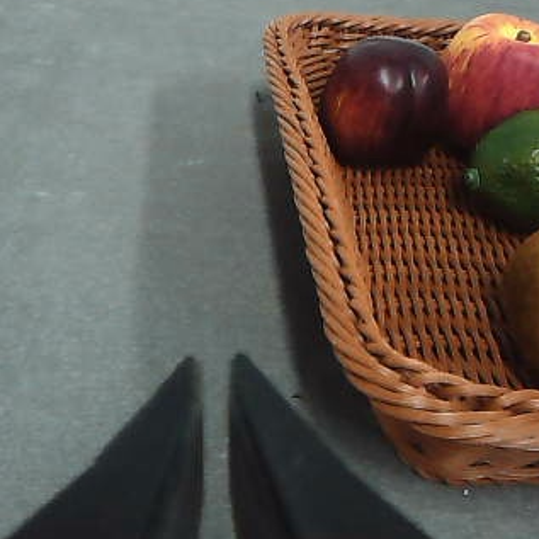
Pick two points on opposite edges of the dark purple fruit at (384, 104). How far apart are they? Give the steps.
Actual span: about 6.3 cm
Opposite edges: (384, 38), (384, 165)
Span in the image = 165 - 38 = 127 px
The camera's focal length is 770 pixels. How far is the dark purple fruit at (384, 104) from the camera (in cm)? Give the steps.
Distance from the camera = focal length * actual span / span in the image = 770 * 6.3 / 127 = 38.2 cm
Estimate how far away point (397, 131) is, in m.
0.375
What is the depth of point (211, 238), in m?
0.346
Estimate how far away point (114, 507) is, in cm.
8.0
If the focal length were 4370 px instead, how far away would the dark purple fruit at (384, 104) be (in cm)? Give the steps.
Distance from the camera = focal length * actual span / span in the image = 4370 * 6.3 / 127 = 216.8 cm
